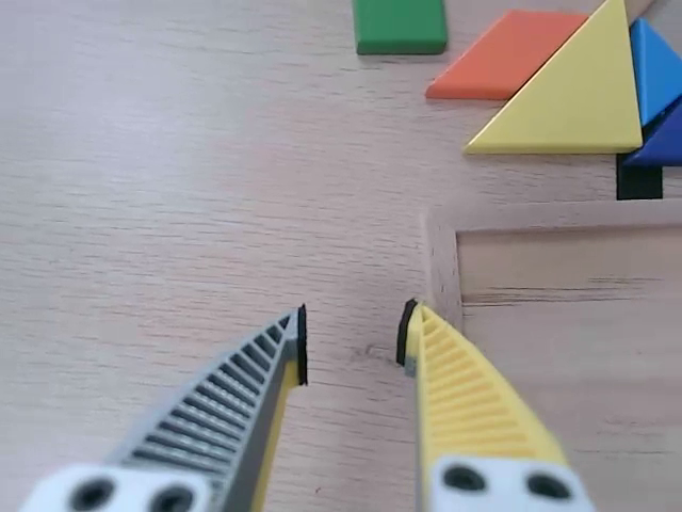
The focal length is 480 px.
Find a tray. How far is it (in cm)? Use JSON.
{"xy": [442, 268], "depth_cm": 17.6}
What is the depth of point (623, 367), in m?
0.173
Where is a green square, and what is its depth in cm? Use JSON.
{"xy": [400, 24], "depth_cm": 18.9}
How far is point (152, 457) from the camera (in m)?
0.079
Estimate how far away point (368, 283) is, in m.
0.174
